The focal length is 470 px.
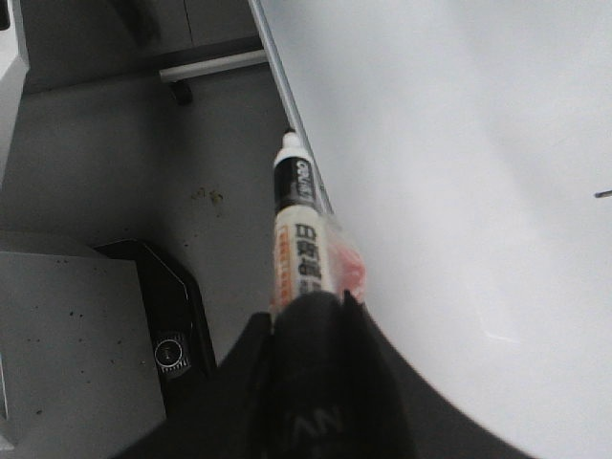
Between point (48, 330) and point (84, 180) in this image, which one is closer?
point (48, 330)

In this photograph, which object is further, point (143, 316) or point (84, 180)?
point (84, 180)

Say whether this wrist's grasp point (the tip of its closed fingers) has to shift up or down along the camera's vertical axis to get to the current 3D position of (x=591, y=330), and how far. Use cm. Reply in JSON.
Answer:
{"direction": "down", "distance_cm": 3.8}

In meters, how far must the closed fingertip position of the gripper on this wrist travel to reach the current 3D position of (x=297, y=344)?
0.02

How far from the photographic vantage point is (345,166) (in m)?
0.45

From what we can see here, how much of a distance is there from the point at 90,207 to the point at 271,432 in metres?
1.18

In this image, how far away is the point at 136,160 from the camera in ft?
3.88

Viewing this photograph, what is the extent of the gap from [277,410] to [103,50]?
1.22 m

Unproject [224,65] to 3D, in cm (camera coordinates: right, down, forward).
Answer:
(-20.5, -39.8, 122.9)

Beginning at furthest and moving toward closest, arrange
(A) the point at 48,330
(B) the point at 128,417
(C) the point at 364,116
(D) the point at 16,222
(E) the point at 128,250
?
(D) the point at 16,222
(E) the point at 128,250
(B) the point at 128,417
(A) the point at 48,330
(C) the point at 364,116

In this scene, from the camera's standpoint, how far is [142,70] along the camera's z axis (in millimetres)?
1210

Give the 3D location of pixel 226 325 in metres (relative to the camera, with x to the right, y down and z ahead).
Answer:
(-0.179, 0.249, 1.096)

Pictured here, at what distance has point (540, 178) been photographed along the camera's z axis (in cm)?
31.5

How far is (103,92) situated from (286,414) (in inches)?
51.40

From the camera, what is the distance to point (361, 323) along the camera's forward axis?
0.331 ft

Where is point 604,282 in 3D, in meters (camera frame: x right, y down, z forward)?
(0.184, 0.039, 0.290)

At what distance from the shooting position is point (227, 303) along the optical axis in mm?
1111

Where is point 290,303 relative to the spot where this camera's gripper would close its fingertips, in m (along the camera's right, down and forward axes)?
(-0.006, -0.011, 0.002)

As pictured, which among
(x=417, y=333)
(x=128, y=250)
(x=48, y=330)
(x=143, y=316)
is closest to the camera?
(x=417, y=333)

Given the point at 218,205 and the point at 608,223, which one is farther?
the point at 218,205

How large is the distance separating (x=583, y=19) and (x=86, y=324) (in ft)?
2.25

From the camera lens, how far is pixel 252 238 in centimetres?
115.6

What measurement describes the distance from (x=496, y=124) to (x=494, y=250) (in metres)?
0.09

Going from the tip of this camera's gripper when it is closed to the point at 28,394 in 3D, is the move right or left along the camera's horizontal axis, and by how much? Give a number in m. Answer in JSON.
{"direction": "left", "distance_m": 0.316}

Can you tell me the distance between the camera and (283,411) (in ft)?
0.24

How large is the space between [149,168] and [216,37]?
1.193ft

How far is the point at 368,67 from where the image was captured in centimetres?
42.2
